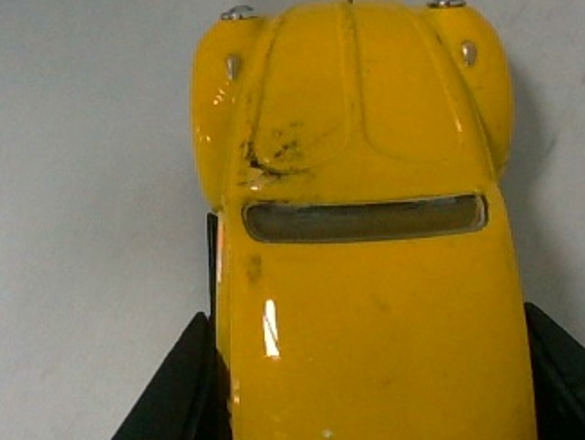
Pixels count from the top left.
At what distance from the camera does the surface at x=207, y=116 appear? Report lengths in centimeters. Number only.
10
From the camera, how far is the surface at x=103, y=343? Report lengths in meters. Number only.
0.12
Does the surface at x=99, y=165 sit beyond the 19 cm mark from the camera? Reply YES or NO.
NO
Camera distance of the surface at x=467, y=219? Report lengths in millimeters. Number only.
92
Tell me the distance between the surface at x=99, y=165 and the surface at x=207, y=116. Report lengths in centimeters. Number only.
3
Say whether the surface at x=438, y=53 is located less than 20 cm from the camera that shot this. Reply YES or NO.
YES
